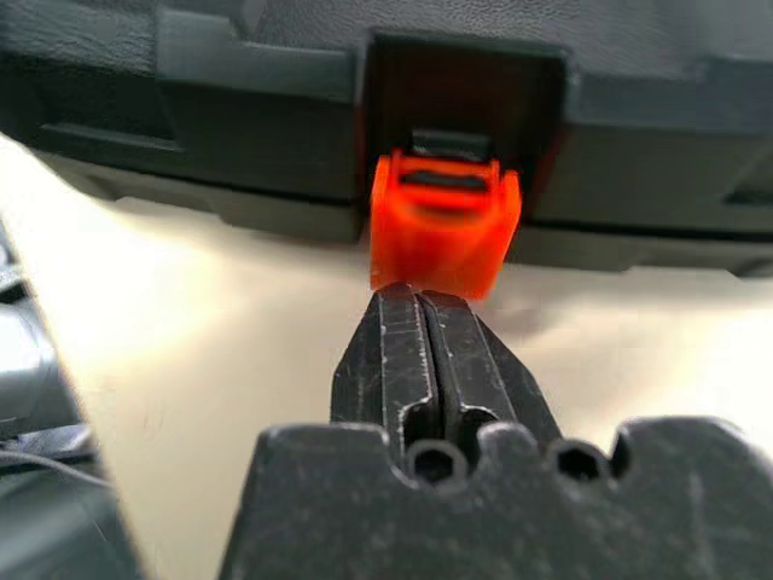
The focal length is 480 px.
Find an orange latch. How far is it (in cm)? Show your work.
Position in the image: (443, 222)
Opposite edges: (372, 219), (513, 231)
Span in pixels = √((513 - 372)² + (231 - 219)²) = 142 px
Actual span ≈ 2.8 cm
Distance = focal length · actual span / span in pixels = 480 · 2.8 / 142 = 9.5 cm
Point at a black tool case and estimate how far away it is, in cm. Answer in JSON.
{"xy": [254, 111], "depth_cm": 8.8}
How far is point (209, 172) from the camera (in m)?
0.11
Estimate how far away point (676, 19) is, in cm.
8.8
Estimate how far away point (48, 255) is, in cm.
13.8
